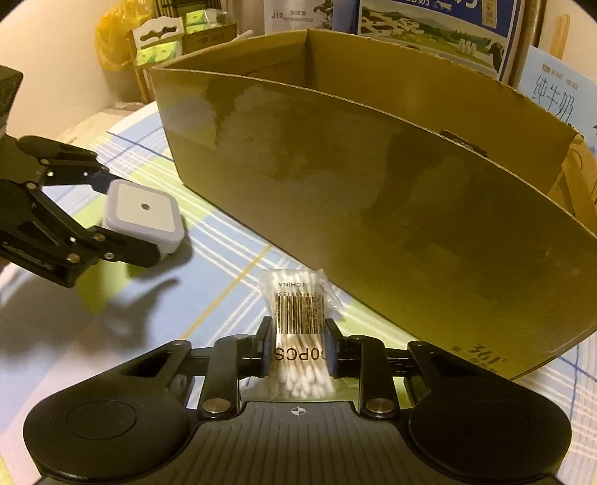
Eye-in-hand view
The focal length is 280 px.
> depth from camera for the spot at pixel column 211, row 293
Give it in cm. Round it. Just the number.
19
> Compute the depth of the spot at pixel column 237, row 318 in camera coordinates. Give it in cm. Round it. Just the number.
18
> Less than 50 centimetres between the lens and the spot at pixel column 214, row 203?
Yes
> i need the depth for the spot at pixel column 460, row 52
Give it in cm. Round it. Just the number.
25
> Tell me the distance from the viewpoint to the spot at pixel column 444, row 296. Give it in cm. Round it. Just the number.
12
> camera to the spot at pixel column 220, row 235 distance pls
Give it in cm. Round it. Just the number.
22
